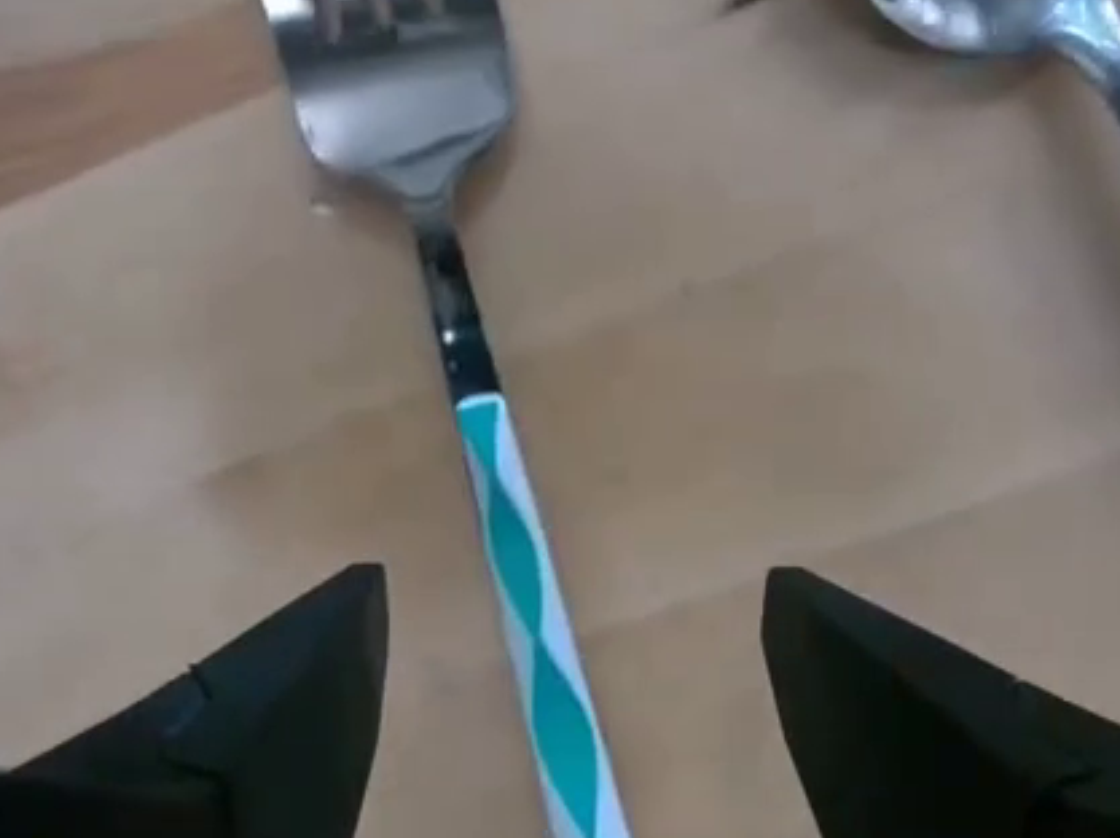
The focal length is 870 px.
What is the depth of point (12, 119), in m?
0.119
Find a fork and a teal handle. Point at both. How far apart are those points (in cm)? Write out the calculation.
Fork: at (388, 36), depth ≈ 11.4 cm
Teal handle: at (578, 790), depth ≈ 13.9 cm
Difference in the image plane ≈ 11.2 cm
Depth difference = 13.9 - 11.4 = 2.5 cm
Distance = √(difference in the image plane² + depth difference²) = √(11.2² + 2.5²) = 11.5 cm
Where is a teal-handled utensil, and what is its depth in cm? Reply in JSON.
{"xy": [978, 12], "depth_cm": 10.9}
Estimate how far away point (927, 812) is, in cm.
7.3
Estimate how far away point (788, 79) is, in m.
0.116
